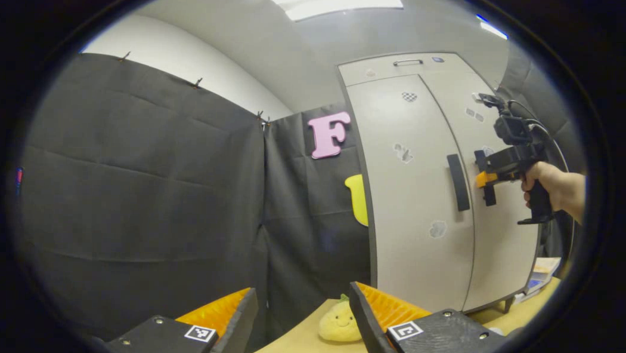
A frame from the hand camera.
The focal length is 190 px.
In the comparison between the surface at 257,208 and the surface at 236,310, the closer to the camera is the surface at 236,310.
In the comparison between the surface at 403,66 and the surface at 437,275, the closer to the camera is the surface at 437,275.
In the comparison between the surface at 294,165 and the surface at 382,184, the closer to the camera is the surface at 382,184.
Relative to the camera, the surface at 281,221 sits at a depth of 45.1 inches.
